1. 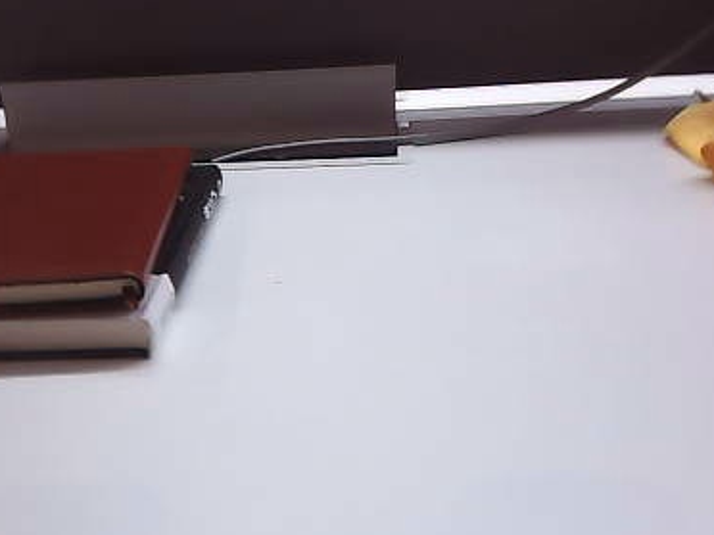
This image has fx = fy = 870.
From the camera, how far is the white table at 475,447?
Around 0.377 m.
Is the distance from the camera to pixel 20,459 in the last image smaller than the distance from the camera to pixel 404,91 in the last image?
Yes.
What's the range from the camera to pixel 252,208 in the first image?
I'd estimate 0.646 m.
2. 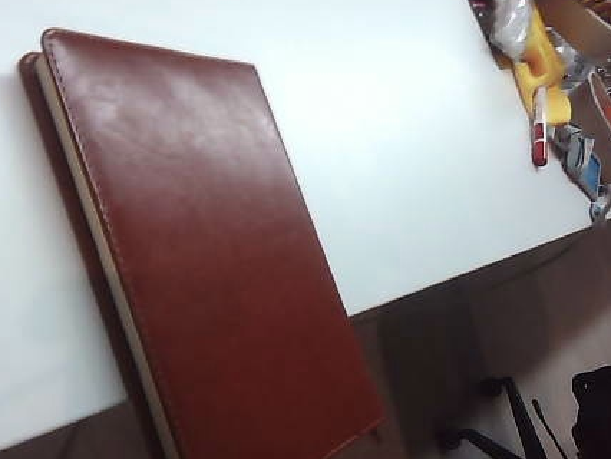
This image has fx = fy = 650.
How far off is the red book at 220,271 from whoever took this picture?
It's about 0.296 m away.
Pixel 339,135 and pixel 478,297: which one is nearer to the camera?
Pixel 339,135, I think.
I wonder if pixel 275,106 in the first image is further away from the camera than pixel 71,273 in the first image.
Yes.
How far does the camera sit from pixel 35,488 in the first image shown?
Estimated at 0.358 m.
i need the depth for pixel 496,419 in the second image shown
2.077 m.
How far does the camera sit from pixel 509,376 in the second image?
Its depth is about 2.157 m.
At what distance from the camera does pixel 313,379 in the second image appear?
The camera is 0.320 m from pixel 313,379 in the second image.
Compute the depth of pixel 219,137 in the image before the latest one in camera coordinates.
0.821 m from the camera.
